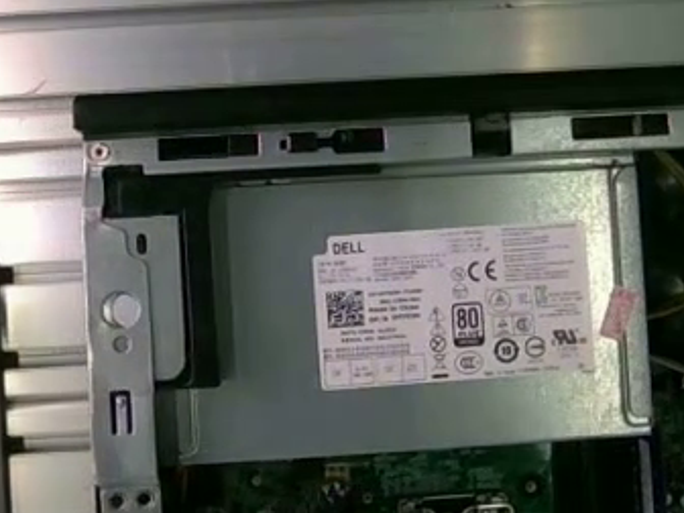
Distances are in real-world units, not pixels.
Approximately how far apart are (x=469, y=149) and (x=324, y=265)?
50mm

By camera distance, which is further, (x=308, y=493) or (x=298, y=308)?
(x=308, y=493)

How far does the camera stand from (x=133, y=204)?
208 mm

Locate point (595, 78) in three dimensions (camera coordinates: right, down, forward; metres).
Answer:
(0.068, -0.048, 0.224)

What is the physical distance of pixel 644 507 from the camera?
1.213 feet

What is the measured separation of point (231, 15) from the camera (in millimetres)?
377

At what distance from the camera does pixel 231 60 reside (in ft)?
1.238

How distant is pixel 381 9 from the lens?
38.7 centimetres

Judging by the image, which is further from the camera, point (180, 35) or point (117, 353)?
point (180, 35)

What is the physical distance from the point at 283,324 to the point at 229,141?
0.053 m

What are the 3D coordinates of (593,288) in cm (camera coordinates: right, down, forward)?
(7.0, 0.9, 23.5)

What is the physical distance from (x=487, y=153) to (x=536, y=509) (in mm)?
220

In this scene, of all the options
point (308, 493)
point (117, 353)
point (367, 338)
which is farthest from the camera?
point (308, 493)

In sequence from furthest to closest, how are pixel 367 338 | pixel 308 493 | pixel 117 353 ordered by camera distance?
pixel 308 493
pixel 367 338
pixel 117 353

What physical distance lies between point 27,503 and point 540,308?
263 millimetres

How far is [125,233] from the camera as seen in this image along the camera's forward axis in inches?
8.09

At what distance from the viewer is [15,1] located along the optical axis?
14.33 inches

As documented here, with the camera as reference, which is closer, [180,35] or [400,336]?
[400,336]

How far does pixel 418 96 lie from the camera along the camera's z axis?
0.216 m

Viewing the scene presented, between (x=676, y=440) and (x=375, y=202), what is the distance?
236mm

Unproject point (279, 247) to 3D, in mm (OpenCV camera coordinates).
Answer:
(-17, -3, 224)

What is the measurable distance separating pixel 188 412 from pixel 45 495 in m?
0.190

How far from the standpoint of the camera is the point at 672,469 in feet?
1.259
